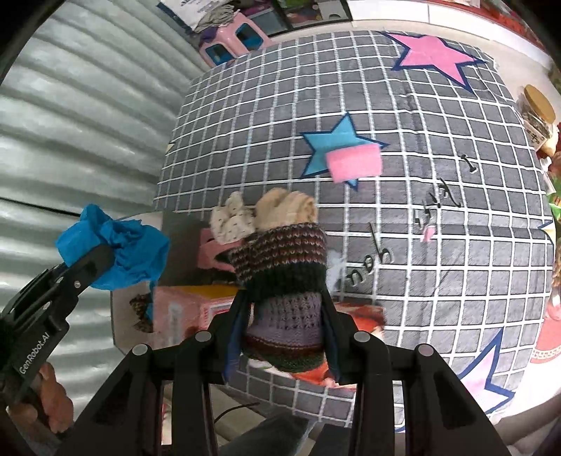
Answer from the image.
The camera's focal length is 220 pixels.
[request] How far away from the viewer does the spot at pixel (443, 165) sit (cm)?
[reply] 22.2 centimeters
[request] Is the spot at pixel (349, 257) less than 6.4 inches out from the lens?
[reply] no
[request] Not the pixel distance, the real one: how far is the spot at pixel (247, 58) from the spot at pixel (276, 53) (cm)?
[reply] 8.4 centimeters
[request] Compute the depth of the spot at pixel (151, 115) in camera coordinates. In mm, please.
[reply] 803 millimeters
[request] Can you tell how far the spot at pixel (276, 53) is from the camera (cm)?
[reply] 35.9 centimeters
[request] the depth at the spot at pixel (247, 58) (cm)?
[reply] 39.2 centimeters
